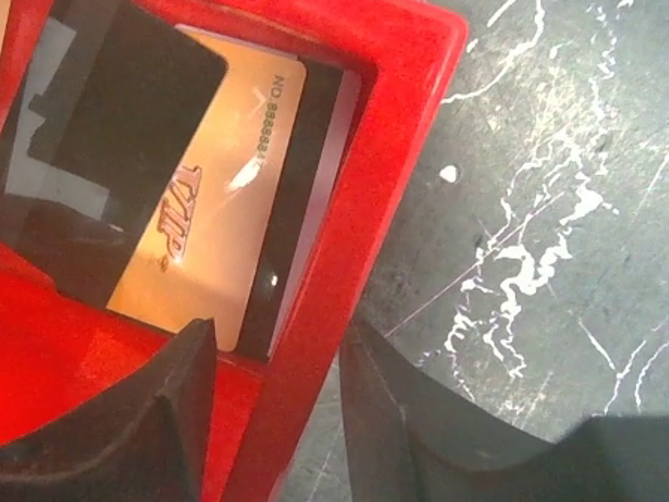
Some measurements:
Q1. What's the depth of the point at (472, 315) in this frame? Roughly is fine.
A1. I'd say 190mm.

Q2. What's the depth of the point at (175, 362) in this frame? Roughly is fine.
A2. I'd say 109mm.

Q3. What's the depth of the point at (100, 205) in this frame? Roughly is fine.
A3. I'd say 186mm.

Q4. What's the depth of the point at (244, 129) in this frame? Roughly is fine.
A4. I'd say 174mm.

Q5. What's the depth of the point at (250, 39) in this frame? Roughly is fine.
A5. I'd say 169mm.

